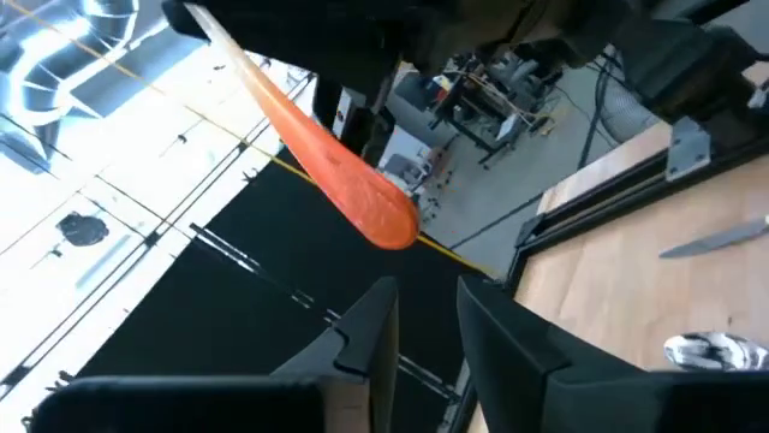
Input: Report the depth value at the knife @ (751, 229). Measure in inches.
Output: About 14 in.
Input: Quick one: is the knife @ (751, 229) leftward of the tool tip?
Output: No.
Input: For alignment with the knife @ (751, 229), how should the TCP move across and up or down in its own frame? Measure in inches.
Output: 13 in right; 3 in down.
